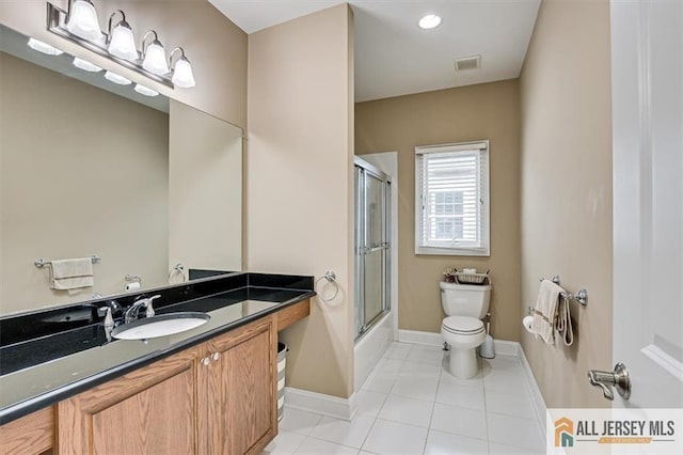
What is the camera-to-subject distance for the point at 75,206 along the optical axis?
1.45 metres

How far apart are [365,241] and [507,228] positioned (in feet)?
4.82

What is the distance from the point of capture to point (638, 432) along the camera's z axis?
1.95 feet

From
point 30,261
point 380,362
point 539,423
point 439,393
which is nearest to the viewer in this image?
point 30,261

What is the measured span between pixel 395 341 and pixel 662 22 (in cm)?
336

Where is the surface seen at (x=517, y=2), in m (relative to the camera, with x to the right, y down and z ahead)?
(1.15, -1.47, 2.08)

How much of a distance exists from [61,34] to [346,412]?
8.24 feet

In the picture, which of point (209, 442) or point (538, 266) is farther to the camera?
point (538, 266)

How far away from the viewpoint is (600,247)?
1189 millimetres

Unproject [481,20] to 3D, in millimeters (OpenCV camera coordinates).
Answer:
(1000, -1472, 2260)

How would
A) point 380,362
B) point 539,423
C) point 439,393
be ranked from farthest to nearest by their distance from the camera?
1. point 380,362
2. point 439,393
3. point 539,423

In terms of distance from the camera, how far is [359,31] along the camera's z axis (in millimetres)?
2408

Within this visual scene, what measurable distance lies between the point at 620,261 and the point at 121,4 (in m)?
2.29

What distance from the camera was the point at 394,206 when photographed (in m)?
3.51

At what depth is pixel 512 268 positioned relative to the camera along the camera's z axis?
10.2 ft

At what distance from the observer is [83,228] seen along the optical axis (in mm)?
1484

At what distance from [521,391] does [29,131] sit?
332 centimetres

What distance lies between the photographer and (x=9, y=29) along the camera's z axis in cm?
122

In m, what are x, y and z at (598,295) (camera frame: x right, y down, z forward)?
(0.98, 0.26, 1.21)

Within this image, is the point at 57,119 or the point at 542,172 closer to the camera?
the point at 57,119

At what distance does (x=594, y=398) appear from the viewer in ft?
4.06

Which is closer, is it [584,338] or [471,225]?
[584,338]

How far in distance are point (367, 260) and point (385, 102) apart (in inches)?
73.0
